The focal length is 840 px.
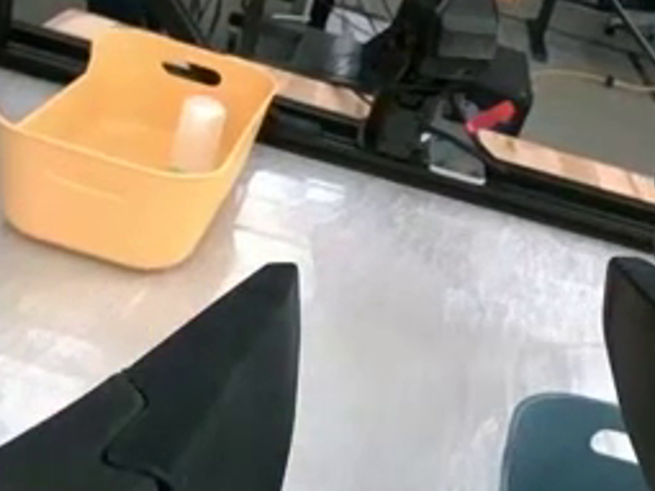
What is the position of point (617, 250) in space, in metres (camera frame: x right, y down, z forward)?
(0.254, 0.004, 0.716)

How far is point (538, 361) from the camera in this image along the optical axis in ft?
1.809

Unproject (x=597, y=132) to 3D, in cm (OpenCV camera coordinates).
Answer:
(110.4, -46.1, 331.4)

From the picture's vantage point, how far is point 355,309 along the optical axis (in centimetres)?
55.1

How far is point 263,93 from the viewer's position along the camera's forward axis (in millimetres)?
650

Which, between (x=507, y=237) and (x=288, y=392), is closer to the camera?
(x=288, y=392)

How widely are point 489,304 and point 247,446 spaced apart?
1.735 ft

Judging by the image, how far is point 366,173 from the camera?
2.386 ft

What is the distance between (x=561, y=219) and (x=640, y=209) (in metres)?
0.099

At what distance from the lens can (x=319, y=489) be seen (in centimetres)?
41.7

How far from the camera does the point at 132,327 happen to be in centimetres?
48.5

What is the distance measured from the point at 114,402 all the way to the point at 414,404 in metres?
0.427

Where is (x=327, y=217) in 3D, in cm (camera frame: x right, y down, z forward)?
(0.2, -2.3, 64.5)

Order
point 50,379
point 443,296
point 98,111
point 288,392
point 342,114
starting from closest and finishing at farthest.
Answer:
point 288,392 < point 50,379 < point 443,296 < point 98,111 < point 342,114

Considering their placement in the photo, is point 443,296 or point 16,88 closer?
point 443,296

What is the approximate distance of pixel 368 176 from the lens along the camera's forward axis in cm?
72.6

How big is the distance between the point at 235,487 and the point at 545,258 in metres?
0.623

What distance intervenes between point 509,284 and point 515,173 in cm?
16.8

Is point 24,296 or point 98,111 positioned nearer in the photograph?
point 24,296

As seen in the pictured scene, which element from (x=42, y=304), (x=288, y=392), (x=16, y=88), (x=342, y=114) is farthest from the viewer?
(x=342, y=114)

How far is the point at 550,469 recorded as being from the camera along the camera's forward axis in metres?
0.402

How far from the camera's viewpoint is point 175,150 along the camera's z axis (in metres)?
0.612

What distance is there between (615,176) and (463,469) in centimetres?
47.9
